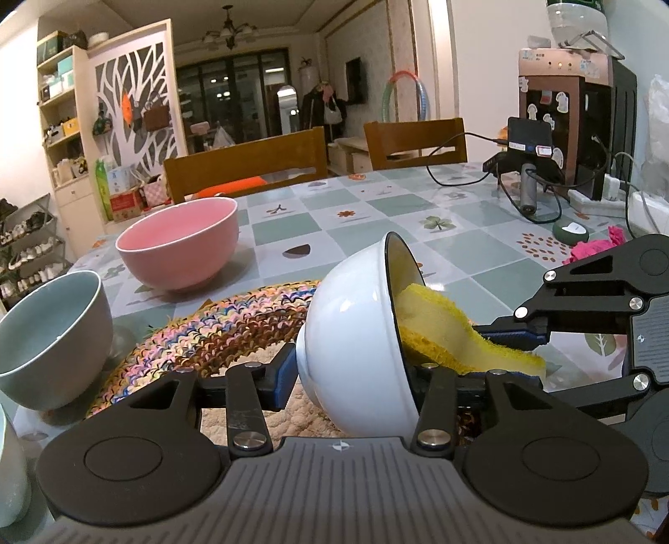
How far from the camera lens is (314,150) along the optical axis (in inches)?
30.15

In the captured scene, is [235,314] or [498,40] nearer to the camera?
[235,314]

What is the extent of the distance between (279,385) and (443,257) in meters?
0.300

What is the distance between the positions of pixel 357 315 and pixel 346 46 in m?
4.886

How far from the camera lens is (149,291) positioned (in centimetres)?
35.0

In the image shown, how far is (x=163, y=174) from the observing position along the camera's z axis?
209.8cm

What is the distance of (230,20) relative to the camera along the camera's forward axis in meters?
2.927

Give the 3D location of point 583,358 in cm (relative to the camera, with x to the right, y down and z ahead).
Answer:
(20.0, 6.9, 19.7)

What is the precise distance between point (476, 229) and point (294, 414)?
366mm

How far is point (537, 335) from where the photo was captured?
13.2cm

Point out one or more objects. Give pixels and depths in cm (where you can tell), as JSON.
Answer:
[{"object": "grey-blue round bowl", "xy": [45, 334]}, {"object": "checked floral tablecloth", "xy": [376, 209], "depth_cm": 52.1}, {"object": "glossy white ceramic bowl", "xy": [356, 351], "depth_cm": 10.0}, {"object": "multicoloured braided round mat", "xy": [218, 334], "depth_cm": 26.1}, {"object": "pink round bowl", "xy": [180, 242], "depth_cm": 27.6}]

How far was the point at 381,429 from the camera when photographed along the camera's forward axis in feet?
0.316

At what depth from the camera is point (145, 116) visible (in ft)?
6.430

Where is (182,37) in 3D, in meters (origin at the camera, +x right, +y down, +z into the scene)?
(-2.310, -3.408, 3.103)

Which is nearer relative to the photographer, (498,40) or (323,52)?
(498,40)

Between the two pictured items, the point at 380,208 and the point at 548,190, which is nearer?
the point at 380,208

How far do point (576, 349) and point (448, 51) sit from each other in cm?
272.1

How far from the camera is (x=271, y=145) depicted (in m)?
0.736
